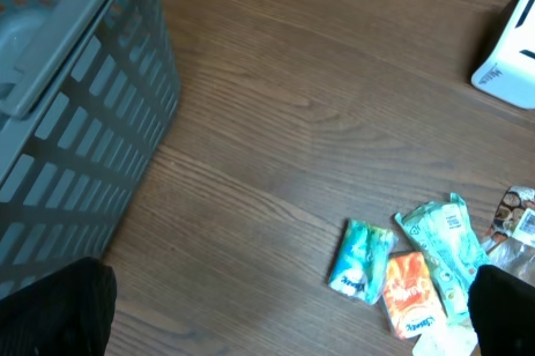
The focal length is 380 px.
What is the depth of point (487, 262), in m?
0.40
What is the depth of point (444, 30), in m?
0.49
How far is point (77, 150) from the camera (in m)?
0.24
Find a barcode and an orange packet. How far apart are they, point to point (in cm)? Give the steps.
Barcode: pixel (530, 223), depth ≈ 40.4 cm
Orange packet: pixel (411, 302), depth ≈ 37.7 cm
Offset across the image ≈ 15.7 cm
Depth offset = 40.4 − 37.7 = 2.7 cm
Total distance = √(offset across the image² + depth offset²) = √(15.7² + 2.7²) = 15.9 cm
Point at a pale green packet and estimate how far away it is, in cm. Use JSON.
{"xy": [435, 227], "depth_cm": 40.2}
